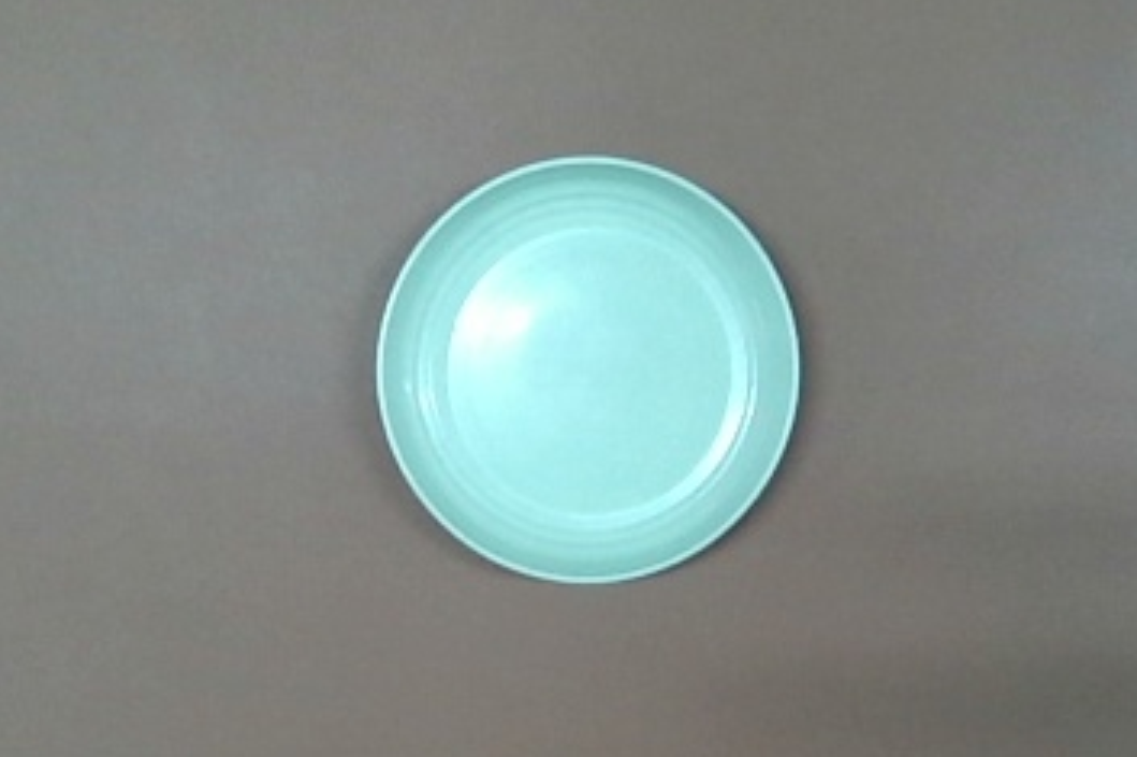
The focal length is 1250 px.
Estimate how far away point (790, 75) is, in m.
0.590
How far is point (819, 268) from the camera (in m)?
0.602
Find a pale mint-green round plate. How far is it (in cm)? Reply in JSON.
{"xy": [587, 359], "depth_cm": 60.9}
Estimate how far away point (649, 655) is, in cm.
63.4
